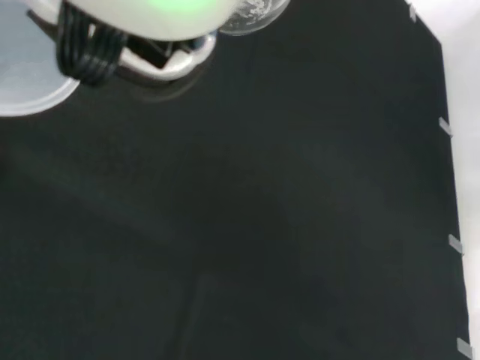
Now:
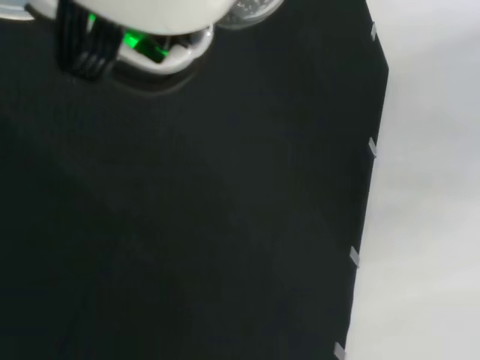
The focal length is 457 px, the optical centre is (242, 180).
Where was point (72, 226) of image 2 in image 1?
[150, 274]
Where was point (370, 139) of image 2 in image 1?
[441, 119]
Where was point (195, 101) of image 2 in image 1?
[238, 134]
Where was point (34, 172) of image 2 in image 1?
[105, 234]
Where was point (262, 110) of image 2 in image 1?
[310, 123]
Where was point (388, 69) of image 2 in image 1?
[440, 43]
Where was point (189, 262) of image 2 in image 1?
[270, 285]
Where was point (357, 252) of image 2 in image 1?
[458, 239]
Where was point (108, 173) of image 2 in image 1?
[171, 219]
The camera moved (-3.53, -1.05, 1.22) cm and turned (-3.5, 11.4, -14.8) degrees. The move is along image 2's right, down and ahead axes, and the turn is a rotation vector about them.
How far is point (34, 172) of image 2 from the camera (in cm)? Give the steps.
In image 1: (105, 234)
Lens distortion: small
Without the rotation = (105, 234) rotated by (3.5, -11.4, 14.8) degrees = (-7, 157)
Shift in x = -7 - 34 = -41 px
Pixels from centre = -7 - 242 = -249 px
Depth = (focal length * move right - pixels from centre * move ahead) / shift = (457 * (-3.53) - (-249) * 1.22) / (-41) = (-1613.21 - (-303.78)) / (-41) = -1309.43 / (-41) = 31.9 cm
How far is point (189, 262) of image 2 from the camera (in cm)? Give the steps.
In image 1: (270, 285)
Lens distortion: small
Without the rotation = (270, 285) rotated by (3.5, -11.4, 14.8) degrees = (155, 249)
Shift in x = 155 - 189 = -34 px
Pixels from centre = 155 - 242 = -87 px
Depth = (focal length * move right - pixels from centre * move ahead) / shift = (457 * (-3.53) - (-87) * 1.22) / (-34) = (-1613.21 - (-106.14)) / (-34) = -1507.07 / (-34) = 44.3 cm
